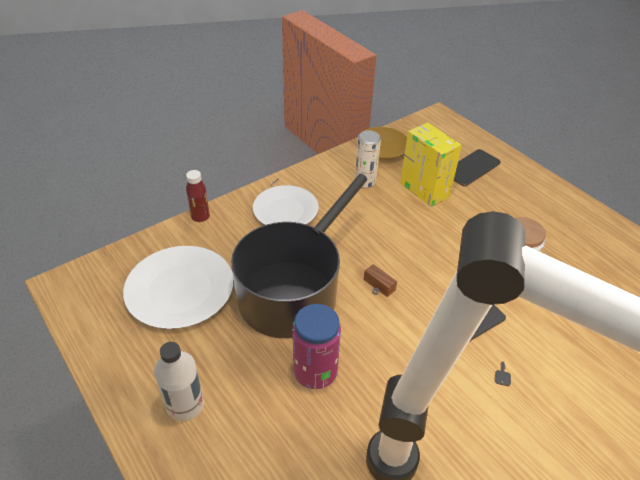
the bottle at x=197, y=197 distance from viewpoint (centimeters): 124
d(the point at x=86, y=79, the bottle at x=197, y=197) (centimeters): 269
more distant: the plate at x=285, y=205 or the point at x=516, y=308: plate at x=285, y=205
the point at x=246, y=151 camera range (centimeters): 302
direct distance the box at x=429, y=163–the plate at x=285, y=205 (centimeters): 34
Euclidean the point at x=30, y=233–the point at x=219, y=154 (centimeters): 98
